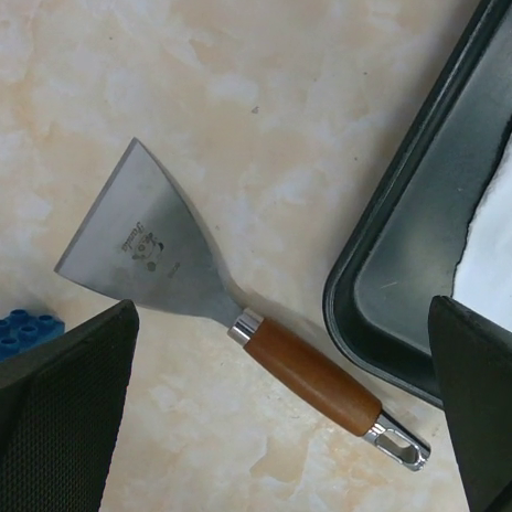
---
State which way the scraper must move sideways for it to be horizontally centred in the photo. Right.
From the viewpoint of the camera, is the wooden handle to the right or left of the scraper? Right.
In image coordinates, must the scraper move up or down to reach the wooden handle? Down.
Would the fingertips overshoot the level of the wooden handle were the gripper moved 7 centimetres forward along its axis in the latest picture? Yep.
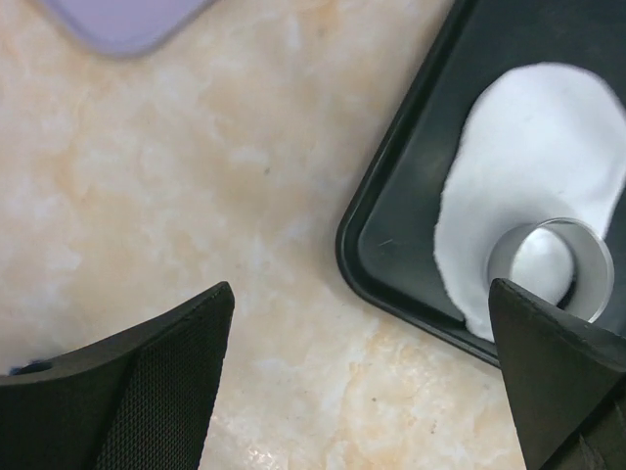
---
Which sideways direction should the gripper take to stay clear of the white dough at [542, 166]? Left.
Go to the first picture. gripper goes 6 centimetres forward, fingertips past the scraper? Nope.
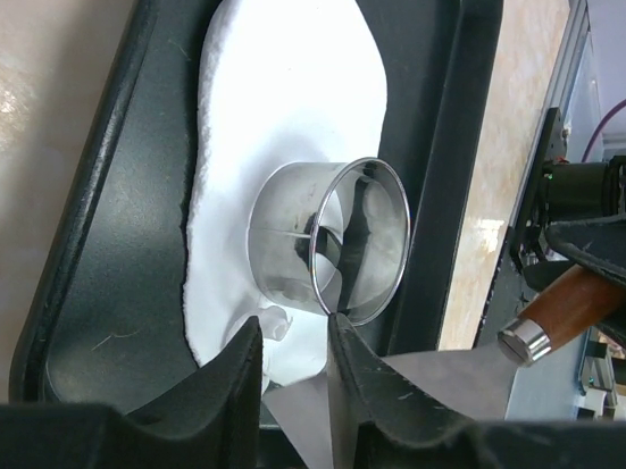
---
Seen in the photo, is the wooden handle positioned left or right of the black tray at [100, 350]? Right.
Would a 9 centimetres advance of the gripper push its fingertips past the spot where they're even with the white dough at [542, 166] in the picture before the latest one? Nope.
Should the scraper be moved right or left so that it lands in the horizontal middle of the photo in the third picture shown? Left.
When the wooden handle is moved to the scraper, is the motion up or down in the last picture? Down.
